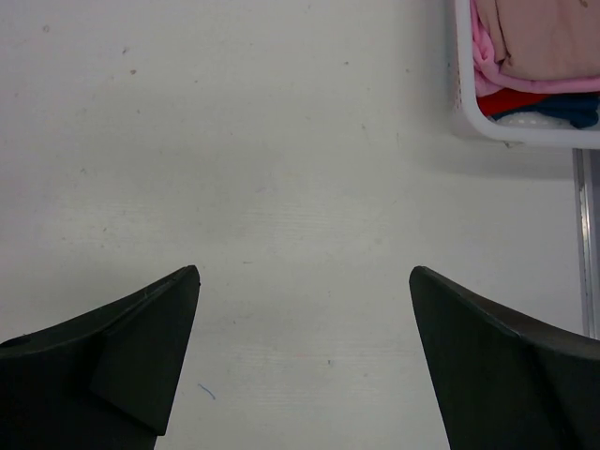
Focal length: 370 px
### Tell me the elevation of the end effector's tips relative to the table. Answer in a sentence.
The tips are 266 millimeters up.

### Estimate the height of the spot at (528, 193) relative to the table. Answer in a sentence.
Its height is 0 millimeters.

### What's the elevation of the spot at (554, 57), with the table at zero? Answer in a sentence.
It's 73 millimeters up.

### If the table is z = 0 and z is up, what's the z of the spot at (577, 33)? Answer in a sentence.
Its height is 71 millimeters.

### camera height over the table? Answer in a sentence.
It's 416 millimeters up.

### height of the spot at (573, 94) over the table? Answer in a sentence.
Its height is 39 millimeters.

